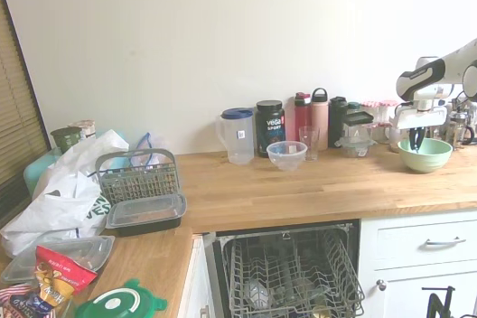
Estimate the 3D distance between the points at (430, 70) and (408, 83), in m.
0.110
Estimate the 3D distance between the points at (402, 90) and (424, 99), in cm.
8.2
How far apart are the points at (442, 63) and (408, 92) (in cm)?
16.7
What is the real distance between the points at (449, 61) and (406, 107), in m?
0.333
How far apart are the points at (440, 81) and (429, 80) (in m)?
0.030
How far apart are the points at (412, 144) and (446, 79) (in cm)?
42.4
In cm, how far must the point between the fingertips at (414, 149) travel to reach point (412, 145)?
2.0
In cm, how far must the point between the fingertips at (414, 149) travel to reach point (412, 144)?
2.3
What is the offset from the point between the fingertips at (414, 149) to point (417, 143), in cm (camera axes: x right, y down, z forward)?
0.5, -2.3, -2.3
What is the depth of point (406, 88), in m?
1.144
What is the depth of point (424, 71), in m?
1.047
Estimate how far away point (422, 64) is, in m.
1.214
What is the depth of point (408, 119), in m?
1.304
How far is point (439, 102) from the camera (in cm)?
127.7
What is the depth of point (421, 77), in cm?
106.4
